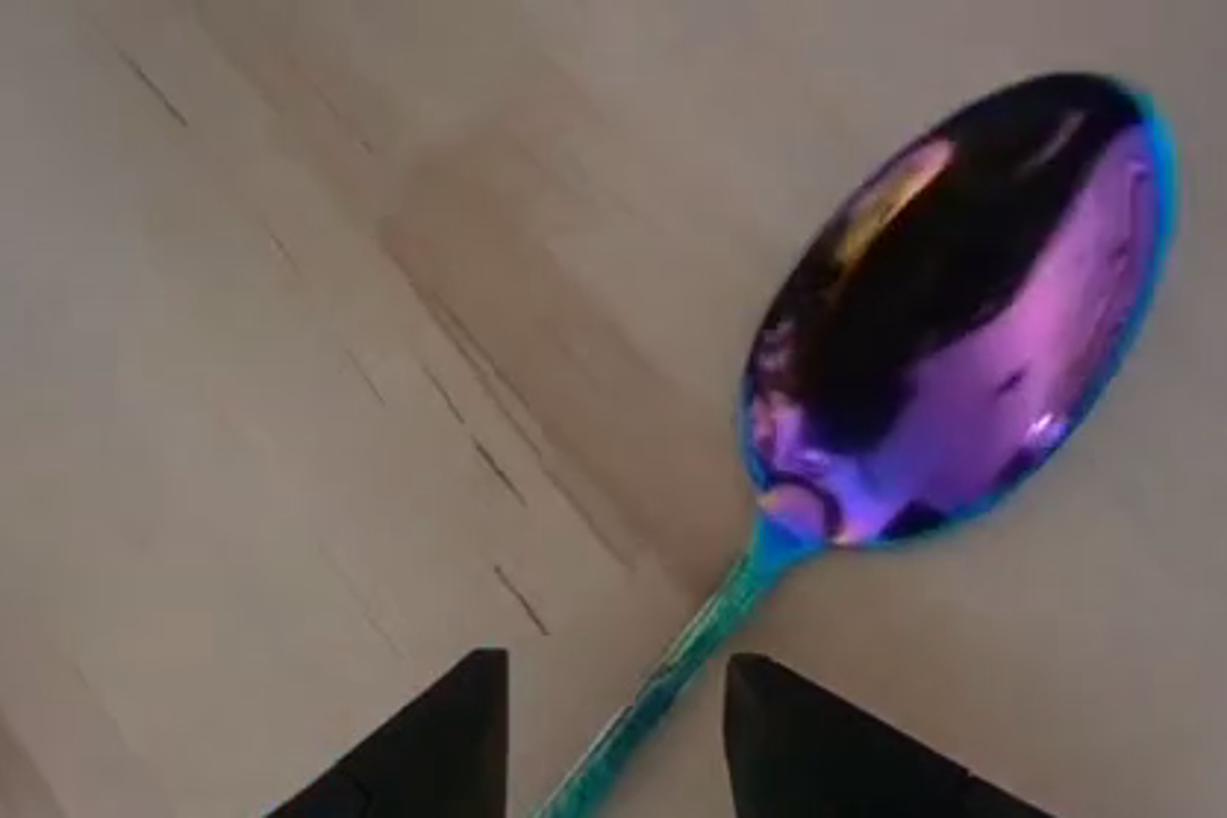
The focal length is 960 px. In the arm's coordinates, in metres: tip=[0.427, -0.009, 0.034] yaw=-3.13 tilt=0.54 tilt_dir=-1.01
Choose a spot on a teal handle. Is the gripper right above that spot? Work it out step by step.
Teal handle: pixel (781, 548)
Where the gripper would land: (685, 692)
Gap right in the image ≈ 0.014 m
Gap up in the image ≈ 0.021 m
Image right, in the arm's axes = (cos(yaw), sin(yaw)) = (cos(-3.13), sin(-3.13)) = (-1.000, -0.012)
Image up, in the arm's axes = (-sin(yaw), cos(yaw)) = (0.012, -1.000)
Move = gap right · image right + gap up · image up = 0.014 · (-1.000, -0.012) + 0.021 · (0.012, -1.000) = (-0.014, -0.021) m
New position = tip + move = (0.427, -0.009) + (-0.014, -0.021) = (0.413, -0.030) m
Distance to move = √((-0.014)² + (-0.021)²) = 0.025 m
Lined up (within 0.02 m)? 0.025 ≥ 0.02, so no
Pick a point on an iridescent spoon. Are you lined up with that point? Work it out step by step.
Iridescent spoon: pixel (963, 298)
Where the gripper would land: (685, 692)
Gap right in the image ≈ 0.039 m
Gap up in the image ≈ 0.048 m
Image right, in the arm's axes = (cos(yaw), sin(yaw)) = (cos(-3.13), sin(-3.13)) = (-1.000, -0.012)
Image up, in the arm's axes = (-sin(yaw), cos(yaw)) = (0.012, -1.000)
Move = gap right · image right + gap up · image up = 0.039 · (-1.000, -0.012) + 0.048 · (0.012, -1.000) = (-0.038, -0.048) m
New position = tip + move = (0.427, -0.009) + (-0.038, -0.048) = (0.389, -0.057) m
Distance to move = √((-0.038)² + (-0.048)²) = 0.061 m
Lined up (within 0.02 m)? 0.061 ≥ 0.02, so no
